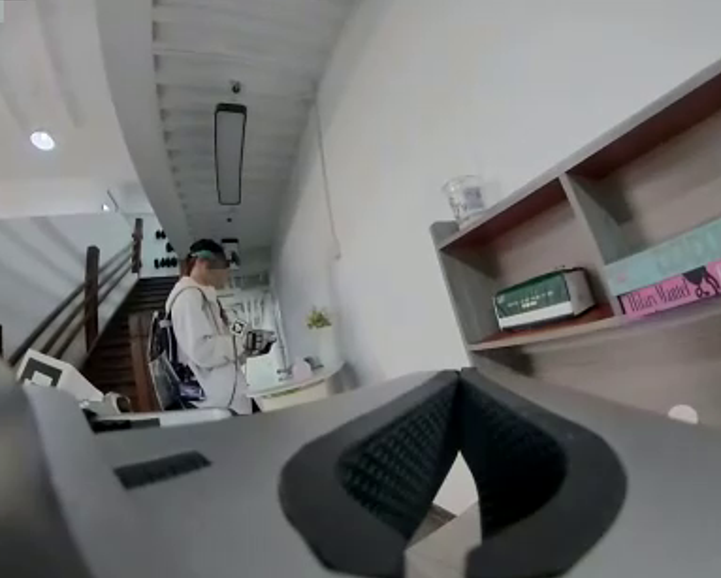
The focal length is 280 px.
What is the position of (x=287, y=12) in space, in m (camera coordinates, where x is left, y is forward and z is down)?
(0.572, 1.270, -1.561)

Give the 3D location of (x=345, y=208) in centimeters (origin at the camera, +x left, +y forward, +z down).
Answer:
(8.8, 144.9, -40.7)

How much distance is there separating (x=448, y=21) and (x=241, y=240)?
4.323m

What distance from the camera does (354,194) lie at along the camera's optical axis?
1.311 m

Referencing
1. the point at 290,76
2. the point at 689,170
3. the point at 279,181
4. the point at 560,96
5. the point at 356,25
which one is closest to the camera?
the point at 689,170

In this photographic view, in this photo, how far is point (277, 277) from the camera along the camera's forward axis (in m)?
4.301

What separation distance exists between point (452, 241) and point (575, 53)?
0.447 m

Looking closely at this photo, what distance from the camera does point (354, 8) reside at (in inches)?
47.01

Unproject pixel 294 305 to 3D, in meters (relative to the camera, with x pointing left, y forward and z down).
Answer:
(0.715, 3.250, 0.188)

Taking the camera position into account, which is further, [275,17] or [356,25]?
[275,17]

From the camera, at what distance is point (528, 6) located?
352 mm

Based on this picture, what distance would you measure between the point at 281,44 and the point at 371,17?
0.784m

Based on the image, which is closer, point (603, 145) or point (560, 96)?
point (603, 145)

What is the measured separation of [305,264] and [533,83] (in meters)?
2.198

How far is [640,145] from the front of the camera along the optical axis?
0.730ft

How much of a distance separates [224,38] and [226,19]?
134mm

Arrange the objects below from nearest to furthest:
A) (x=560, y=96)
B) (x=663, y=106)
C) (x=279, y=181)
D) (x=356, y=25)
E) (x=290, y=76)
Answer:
(x=663, y=106), (x=560, y=96), (x=356, y=25), (x=290, y=76), (x=279, y=181)

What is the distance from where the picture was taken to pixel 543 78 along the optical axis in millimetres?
378

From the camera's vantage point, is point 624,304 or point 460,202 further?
point 460,202

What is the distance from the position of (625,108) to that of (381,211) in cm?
89.6

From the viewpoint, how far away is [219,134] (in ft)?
5.763

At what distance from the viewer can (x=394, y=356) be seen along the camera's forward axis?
45.94 inches

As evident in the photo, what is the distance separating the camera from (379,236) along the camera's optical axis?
44.29 inches
